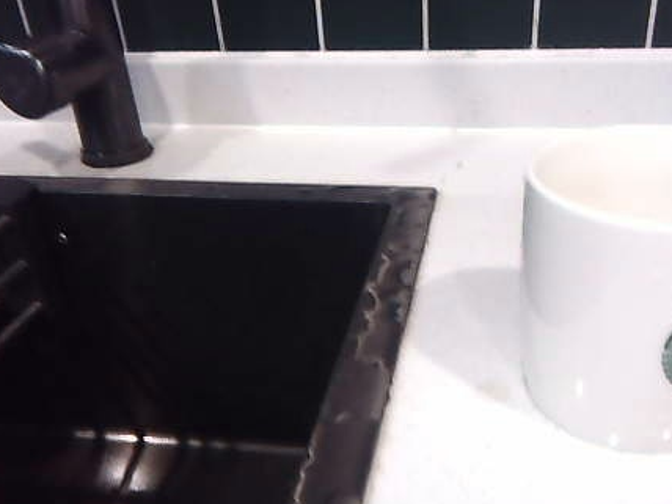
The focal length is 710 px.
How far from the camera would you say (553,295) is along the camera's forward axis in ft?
0.76

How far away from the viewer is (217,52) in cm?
56.2

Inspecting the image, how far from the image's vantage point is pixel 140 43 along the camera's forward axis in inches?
22.56

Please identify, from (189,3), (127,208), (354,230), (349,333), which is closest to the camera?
(349,333)

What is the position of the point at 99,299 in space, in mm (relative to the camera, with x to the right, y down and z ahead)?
(-161, 33, 503)

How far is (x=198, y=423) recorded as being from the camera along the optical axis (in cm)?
53.8

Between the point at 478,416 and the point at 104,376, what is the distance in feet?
1.16

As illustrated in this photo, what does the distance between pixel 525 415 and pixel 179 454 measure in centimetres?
34.8

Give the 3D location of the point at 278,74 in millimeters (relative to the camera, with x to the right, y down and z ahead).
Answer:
(-42, -131, 545)

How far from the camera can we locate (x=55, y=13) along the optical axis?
47.7 centimetres

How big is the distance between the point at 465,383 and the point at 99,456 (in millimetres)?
364

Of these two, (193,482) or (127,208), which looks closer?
(127,208)

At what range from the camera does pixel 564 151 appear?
256 mm

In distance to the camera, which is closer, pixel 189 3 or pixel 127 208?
pixel 127 208

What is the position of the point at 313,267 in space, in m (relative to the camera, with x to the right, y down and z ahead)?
(-0.014, 0.010, 0.453)

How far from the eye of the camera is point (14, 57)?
433 mm

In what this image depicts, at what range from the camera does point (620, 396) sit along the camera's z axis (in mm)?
228

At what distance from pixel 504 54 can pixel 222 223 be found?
233 mm

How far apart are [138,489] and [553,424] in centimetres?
35.6

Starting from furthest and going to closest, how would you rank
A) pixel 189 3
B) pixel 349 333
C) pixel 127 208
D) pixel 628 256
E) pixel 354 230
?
1. pixel 189 3
2. pixel 127 208
3. pixel 354 230
4. pixel 349 333
5. pixel 628 256

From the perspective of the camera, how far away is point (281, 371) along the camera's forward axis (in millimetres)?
498

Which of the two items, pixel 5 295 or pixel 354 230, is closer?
pixel 354 230

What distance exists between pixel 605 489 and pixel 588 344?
0.161 feet
